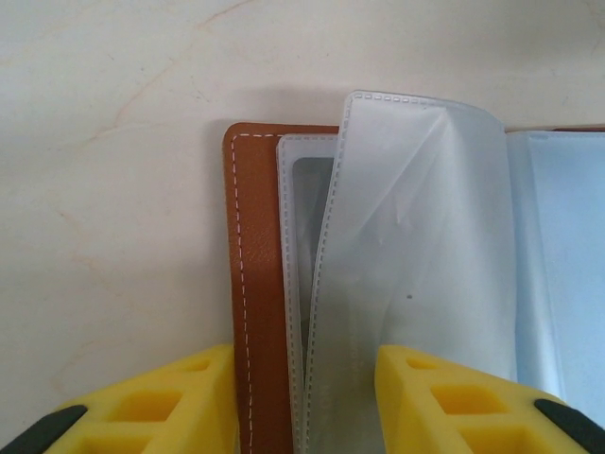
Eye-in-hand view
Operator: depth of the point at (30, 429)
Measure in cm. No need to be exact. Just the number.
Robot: 6
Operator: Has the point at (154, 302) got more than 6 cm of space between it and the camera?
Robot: Yes.
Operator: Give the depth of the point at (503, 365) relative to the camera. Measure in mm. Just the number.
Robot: 100
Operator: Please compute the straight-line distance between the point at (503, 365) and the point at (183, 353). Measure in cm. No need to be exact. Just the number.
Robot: 8
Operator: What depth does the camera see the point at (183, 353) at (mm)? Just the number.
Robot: 94
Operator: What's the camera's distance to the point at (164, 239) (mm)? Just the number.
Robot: 96
